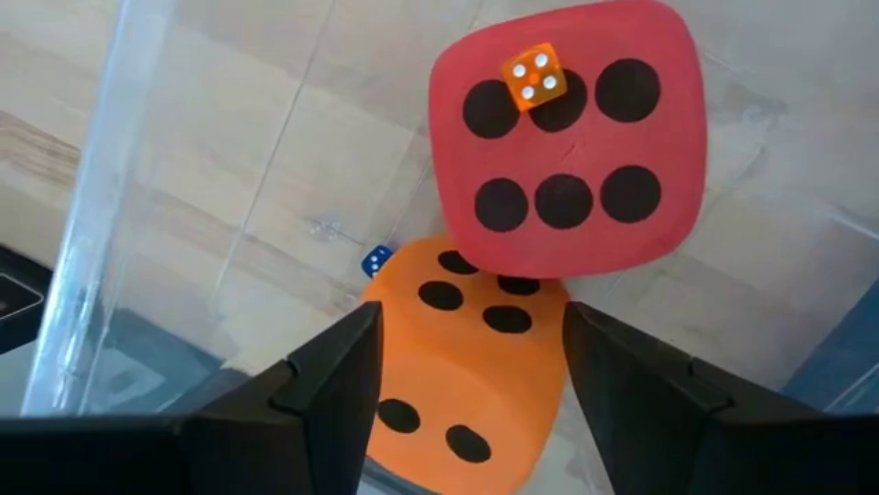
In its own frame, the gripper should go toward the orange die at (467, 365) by 0.1 cm left and 2.8 cm down.
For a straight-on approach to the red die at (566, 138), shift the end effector 2.7 cm right and 3.9 cm up.
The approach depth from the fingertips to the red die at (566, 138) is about 3.8 cm.
